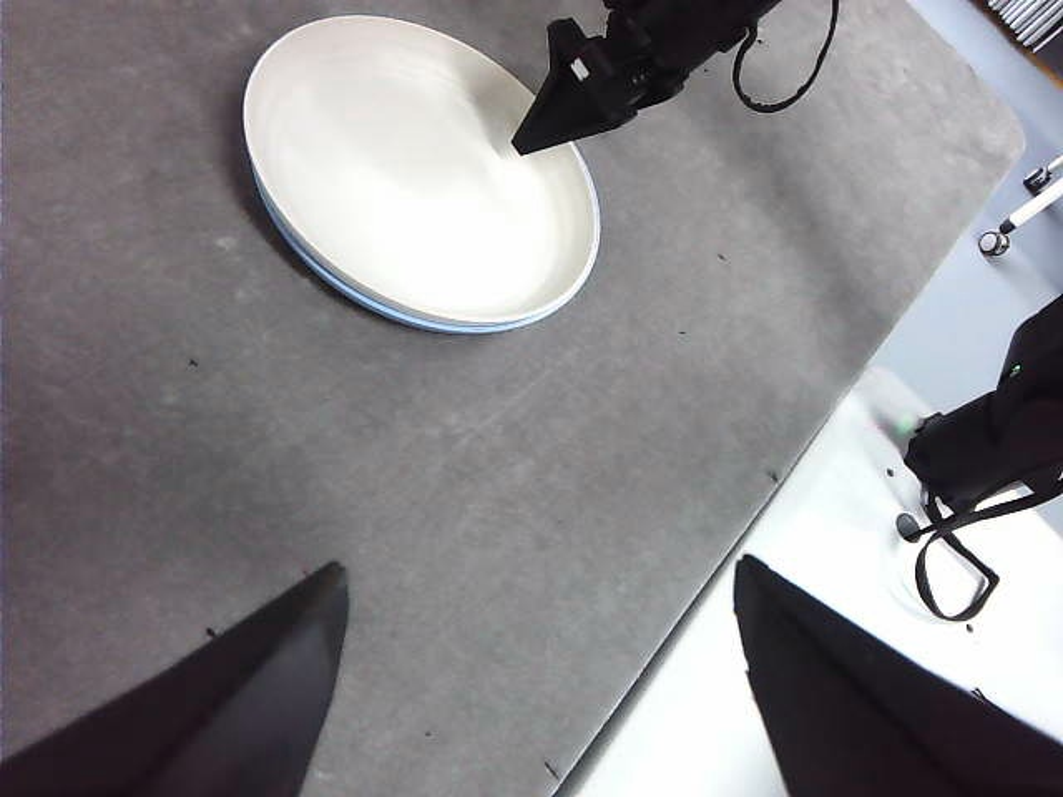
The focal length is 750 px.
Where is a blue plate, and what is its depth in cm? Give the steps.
Pixel: (357, 296)
Edges: (280, 39), (553, 312)
Size in pixels = sqrt((553 - 280)^2 + (312 - 39)^2) = 386 px
True size: about 21.2 cm
Distance from the camera = focal length * true size / size in pixels = 750 * 21.2 / 386 = 41.2 cm
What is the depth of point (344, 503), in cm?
35.0
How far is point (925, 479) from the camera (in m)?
0.499
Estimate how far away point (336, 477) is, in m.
0.354
